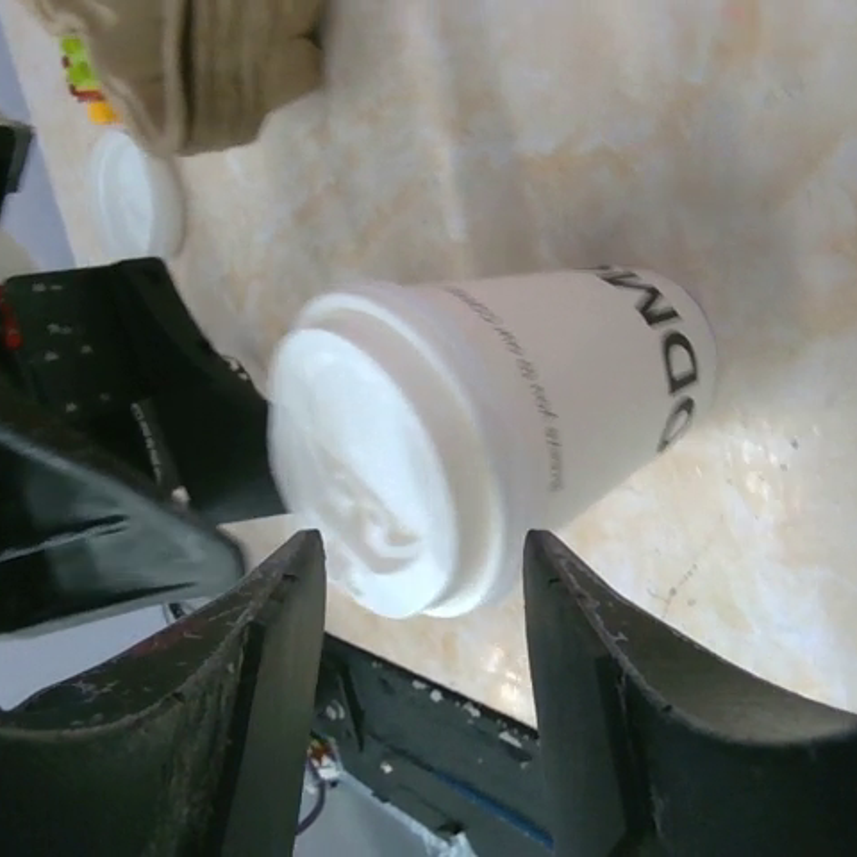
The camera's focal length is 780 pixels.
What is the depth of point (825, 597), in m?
0.242
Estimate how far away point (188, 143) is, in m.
0.314
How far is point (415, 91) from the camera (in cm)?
31.3
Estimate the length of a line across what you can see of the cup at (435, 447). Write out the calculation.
Actual size ≈ 12.5 cm
Edge pixels: (273, 460), (688, 429)
Size in the image = √((688 - 273)² + (460 - 429)²) = 416 px
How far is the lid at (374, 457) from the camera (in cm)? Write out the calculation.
Actual size ≈ 7.6 cm
Edge pixels: (333, 313), (418, 613)
Size in the image = √((418 - 333)² + (613 - 313)²) = 312 px
Depth = focal length × actual size / size in the image = 780 × 7.6 / 312 = 19.0 cm
